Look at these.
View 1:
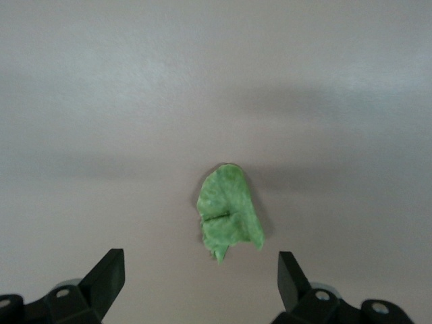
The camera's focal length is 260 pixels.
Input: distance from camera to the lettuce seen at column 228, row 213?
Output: The lettuce seen at column 228, row 213 sits about 14.0 inches away.
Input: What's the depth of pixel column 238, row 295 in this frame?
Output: 15.8 inches, roughly.
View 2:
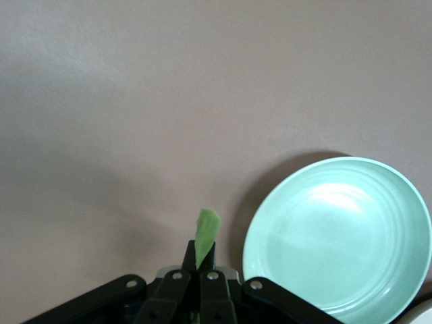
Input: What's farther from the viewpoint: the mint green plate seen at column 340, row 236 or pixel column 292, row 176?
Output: Probably the mint green plate seen at column 340, row 236.
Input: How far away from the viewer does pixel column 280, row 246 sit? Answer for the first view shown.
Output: Pixel column 280, row 246 sits about 14.9 inches away.
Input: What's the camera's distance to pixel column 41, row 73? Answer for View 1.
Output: It's 12.5 inches away.
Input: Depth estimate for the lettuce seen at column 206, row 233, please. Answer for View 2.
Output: It's 5.7 inches away.
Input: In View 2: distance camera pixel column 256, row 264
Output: Approximately 10.0 inches.
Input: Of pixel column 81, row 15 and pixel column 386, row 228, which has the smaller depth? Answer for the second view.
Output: Closer: pixel column 81, row 15
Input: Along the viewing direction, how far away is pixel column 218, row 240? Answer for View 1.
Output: Maybe 14.1 inches.
